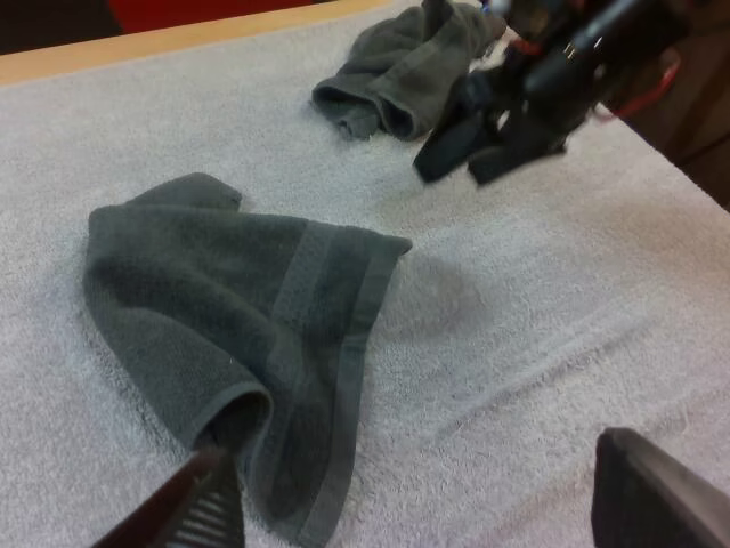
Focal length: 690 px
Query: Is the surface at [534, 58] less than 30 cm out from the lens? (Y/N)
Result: N.
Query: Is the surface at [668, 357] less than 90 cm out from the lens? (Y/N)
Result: Y.
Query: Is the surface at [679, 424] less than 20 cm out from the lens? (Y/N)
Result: N.
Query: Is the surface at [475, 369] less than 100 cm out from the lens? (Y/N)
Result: Y.
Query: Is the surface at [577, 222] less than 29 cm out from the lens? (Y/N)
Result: N.
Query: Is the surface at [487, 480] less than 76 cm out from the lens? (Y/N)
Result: Y.
